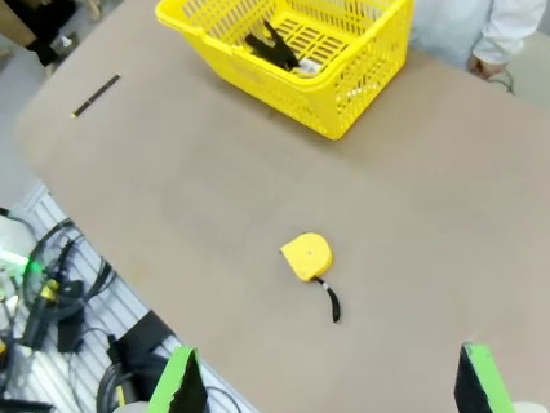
Operator: how far away is the basket at (280, 47) from the camera in this shot
A) 78.1 cm
B) 35.5 cm
C) 115.9 cm
D) 52.7 cm
Robot: A) 78.1 cm
Operator: Is the spot at (282, 94) further away from the camera than the spot at (499, 50)?
A) No
B) Yes
Robot: A) No
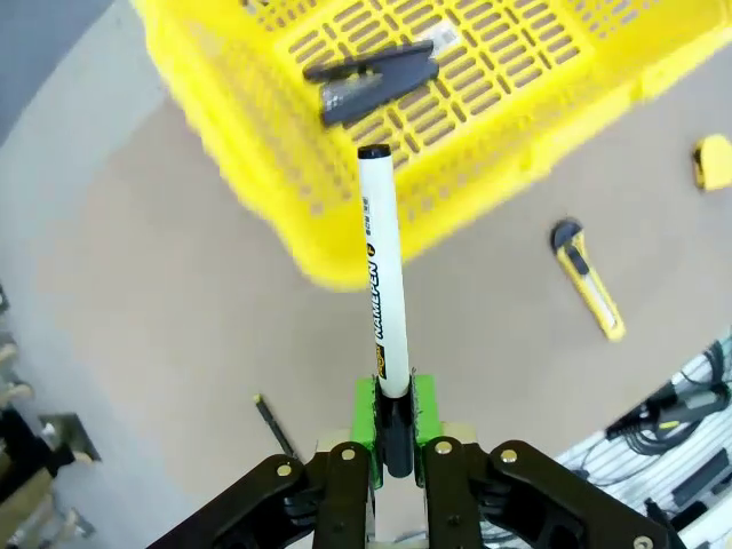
Operator: how far away is the basket at (480, 93) from the camera in this shot
A) 7.0 cm
B) 35.3 cm
C) 12.0 cm
D) 20.6 cm
Robot: B) 35.3 cm
Operator: Is the spot at (331, 169) further away from the camera than the black cap at (396, 432)?
A) No
B) Yes
Robot: B) Yes
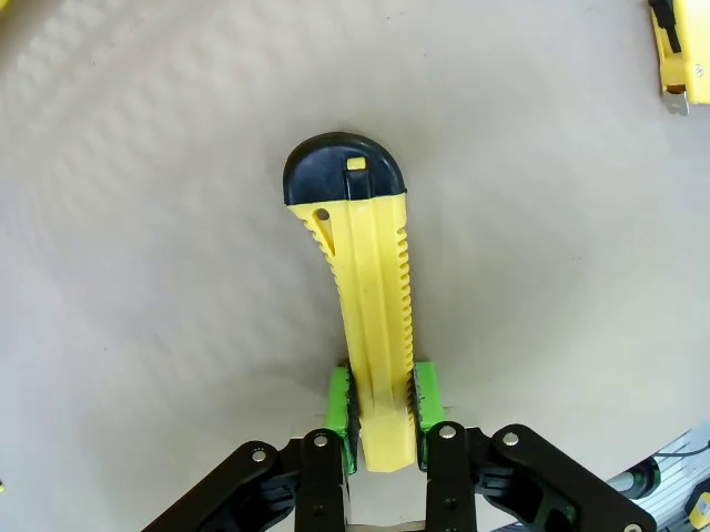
Operator: how far away is the yellow-and-black utility knife at (372, 300) from the camera in this shot
A) 6.4 cm
B) 12.4 cm
Robot: B) 12.4 cm
Operator: Is the spot at (11, 204) further away from the camera than the spot at (503, 87)?
A) Yes
B) No
Robot: A) Yes
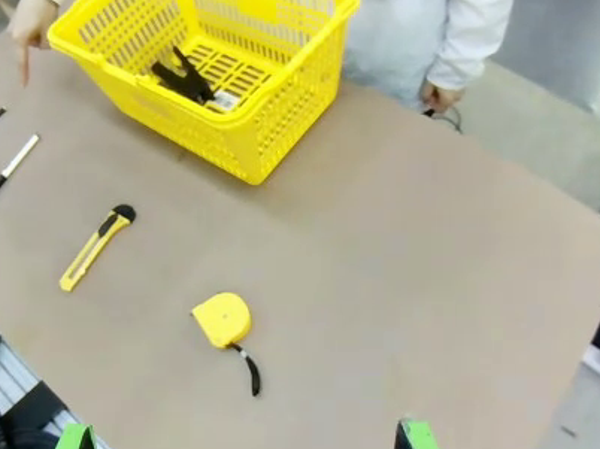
Operator: how far away is the spot at (481, 410) from the camera in this shot
A) 187.3 cm
B) 124.8 cm
C) 55.4 cm
D) 83.2 cm
Robot: C) 55.4 cm
